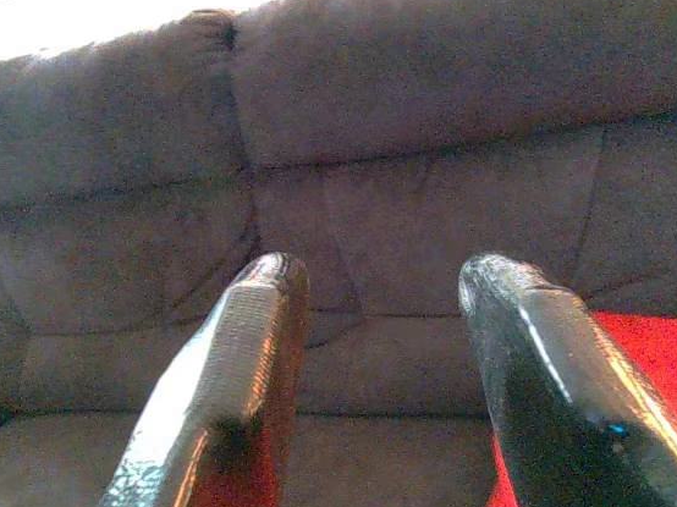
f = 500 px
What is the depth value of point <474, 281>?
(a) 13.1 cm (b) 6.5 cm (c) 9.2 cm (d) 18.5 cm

(c)

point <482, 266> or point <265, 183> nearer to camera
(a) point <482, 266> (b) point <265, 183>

(a)

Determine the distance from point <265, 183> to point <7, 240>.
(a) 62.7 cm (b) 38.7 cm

(b)

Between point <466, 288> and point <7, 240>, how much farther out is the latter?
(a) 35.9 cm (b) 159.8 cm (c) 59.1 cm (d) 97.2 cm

(c)

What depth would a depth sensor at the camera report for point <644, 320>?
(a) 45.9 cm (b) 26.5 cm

(a)

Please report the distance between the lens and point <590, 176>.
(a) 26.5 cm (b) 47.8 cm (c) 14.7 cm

(b)

